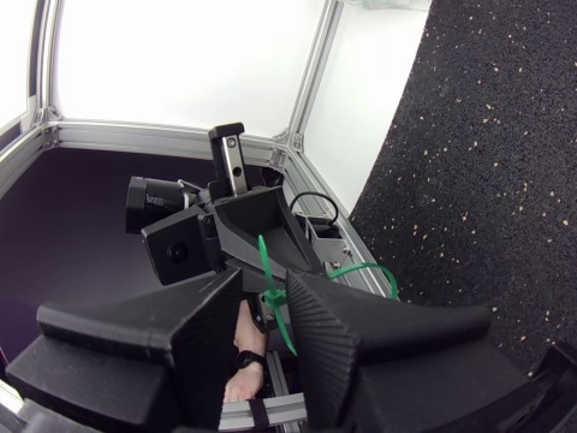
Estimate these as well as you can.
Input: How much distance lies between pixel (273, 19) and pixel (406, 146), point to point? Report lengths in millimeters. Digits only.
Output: 497
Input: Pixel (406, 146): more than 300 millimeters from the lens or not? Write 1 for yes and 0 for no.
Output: 1
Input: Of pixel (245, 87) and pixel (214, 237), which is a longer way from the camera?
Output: pixel (245, 87)
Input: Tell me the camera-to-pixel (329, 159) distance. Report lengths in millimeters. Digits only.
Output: 629
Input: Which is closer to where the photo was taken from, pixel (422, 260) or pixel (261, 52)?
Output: pixel (422, 260)
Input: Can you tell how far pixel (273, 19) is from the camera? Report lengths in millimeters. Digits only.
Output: 577
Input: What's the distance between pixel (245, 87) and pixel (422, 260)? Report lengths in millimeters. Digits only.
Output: 607
